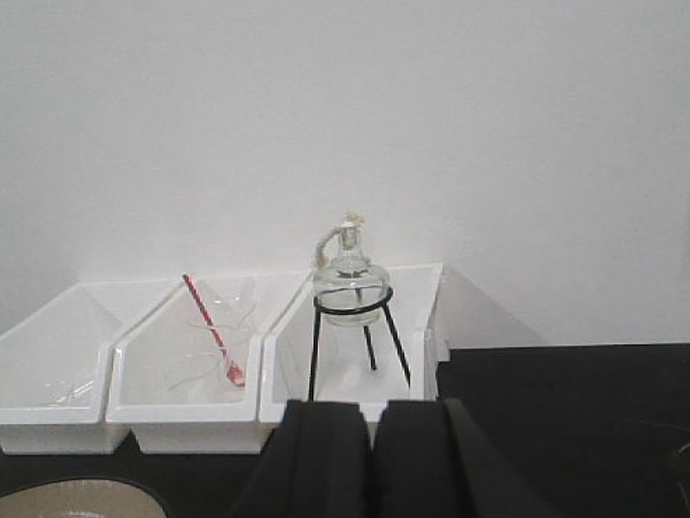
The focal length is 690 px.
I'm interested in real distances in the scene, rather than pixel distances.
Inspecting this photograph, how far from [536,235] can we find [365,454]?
0.693m

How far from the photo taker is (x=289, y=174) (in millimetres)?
801

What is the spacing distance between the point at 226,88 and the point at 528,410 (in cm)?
47.5

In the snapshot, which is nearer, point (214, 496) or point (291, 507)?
point (291, 507)

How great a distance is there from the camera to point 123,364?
27.53 inches

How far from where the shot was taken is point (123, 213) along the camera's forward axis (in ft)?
2.849

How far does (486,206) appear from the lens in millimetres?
760

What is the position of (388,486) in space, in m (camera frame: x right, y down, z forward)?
(0.006, 0.031, 0.093)

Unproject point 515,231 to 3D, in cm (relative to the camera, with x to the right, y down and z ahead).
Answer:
(18.9, -3.0, 76.2)

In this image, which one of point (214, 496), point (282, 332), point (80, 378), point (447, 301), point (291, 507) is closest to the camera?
point (291, 507)

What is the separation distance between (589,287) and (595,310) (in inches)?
1.11

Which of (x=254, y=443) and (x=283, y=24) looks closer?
(x=254, y=443)

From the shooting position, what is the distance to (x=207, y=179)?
0.827 metres

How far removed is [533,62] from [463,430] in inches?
25.90

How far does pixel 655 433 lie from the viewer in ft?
2.030

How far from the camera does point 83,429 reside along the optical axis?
71.2 centimetres

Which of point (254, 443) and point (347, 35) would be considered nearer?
point (254, 443)

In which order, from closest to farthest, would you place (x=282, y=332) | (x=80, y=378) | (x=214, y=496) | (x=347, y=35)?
(x=214, y=496)
(x=282, y=332)
(x=347, y=35)
(x=80, y=378)

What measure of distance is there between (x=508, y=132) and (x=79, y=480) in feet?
1.709

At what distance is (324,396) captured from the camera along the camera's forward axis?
2.474ft

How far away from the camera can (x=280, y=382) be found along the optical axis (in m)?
0.665

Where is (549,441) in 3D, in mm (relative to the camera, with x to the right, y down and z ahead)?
(188, 169, 633)

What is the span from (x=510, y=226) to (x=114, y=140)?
1.549 feet
